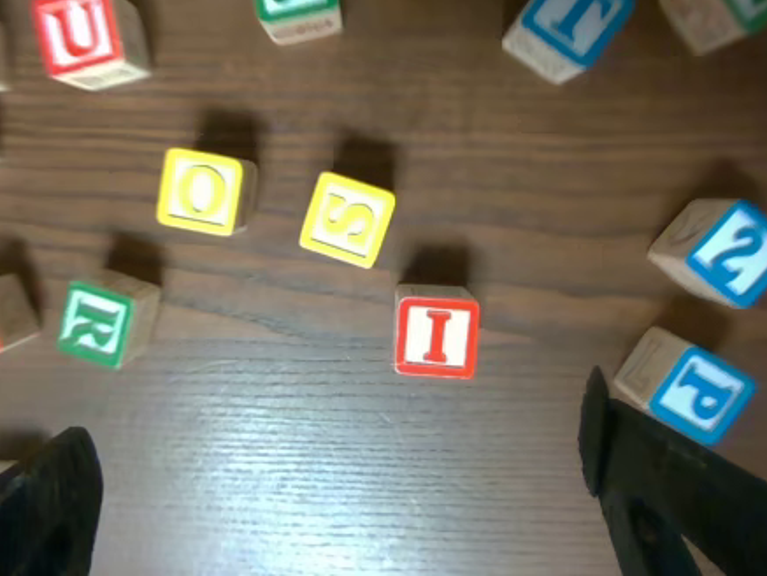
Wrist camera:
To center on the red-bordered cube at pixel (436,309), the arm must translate right.
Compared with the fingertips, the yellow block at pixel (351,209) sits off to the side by 0.8 centimetres right.
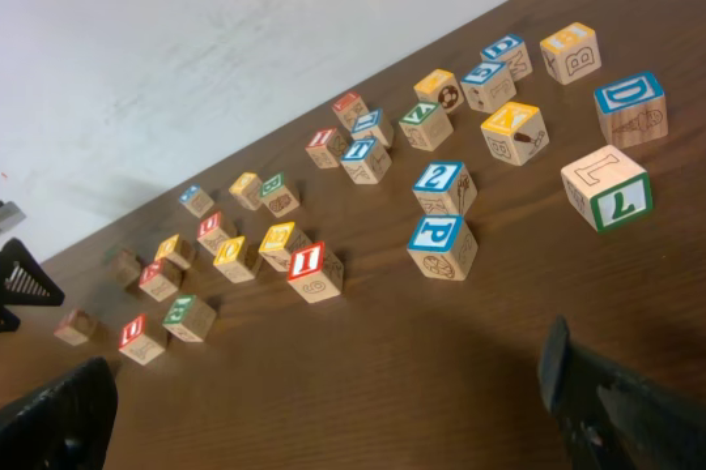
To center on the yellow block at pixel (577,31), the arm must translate right.
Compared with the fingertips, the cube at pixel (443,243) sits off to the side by 7.3 centimetres right.
